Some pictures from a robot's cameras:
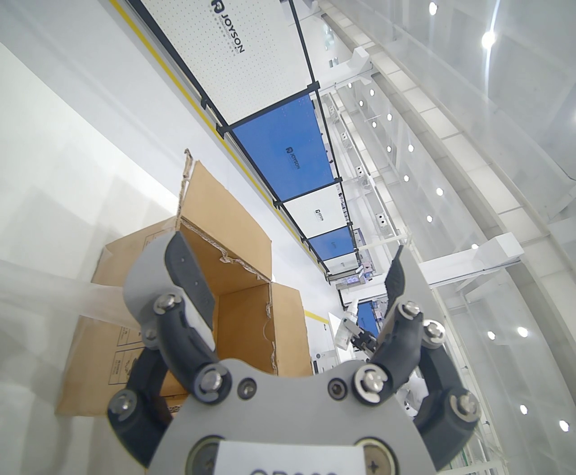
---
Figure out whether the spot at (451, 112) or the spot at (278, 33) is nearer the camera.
spot at (278, 33)

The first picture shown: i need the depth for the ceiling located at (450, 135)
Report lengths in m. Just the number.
6.97

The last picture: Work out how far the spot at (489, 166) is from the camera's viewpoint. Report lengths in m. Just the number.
6.41

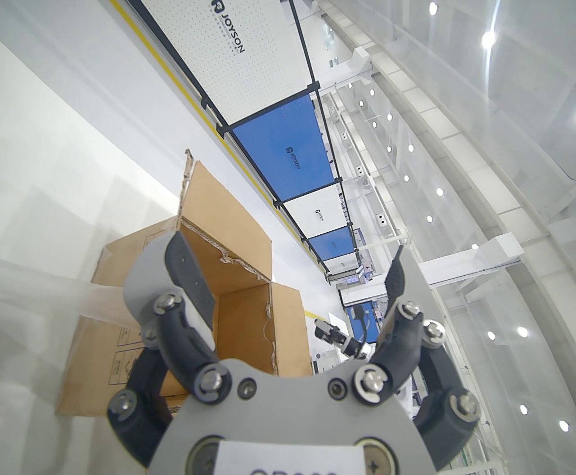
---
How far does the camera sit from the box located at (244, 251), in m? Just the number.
0.45

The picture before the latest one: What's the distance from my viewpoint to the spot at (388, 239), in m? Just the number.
7.54

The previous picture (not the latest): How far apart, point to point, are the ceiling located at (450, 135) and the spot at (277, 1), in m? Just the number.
7.82

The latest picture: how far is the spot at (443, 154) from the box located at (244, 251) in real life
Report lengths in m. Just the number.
9.18

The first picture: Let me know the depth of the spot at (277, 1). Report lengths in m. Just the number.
1.52

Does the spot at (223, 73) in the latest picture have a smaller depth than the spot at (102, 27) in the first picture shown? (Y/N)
N.

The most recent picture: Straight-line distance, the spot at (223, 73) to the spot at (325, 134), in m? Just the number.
1.41

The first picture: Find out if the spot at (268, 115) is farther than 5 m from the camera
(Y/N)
N.

